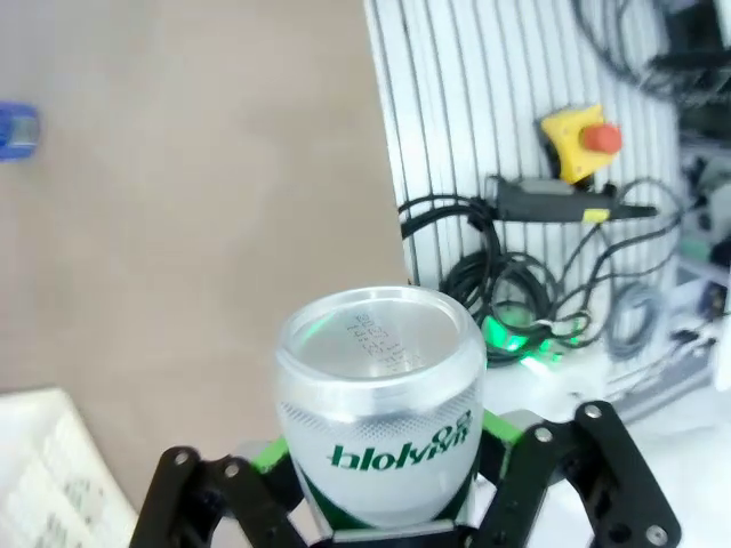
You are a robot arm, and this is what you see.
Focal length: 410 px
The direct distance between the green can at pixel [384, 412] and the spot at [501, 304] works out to 0.426 metres.
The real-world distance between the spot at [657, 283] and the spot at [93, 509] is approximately 0.797 metres.
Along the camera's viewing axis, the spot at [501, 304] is 0.479 metres out.
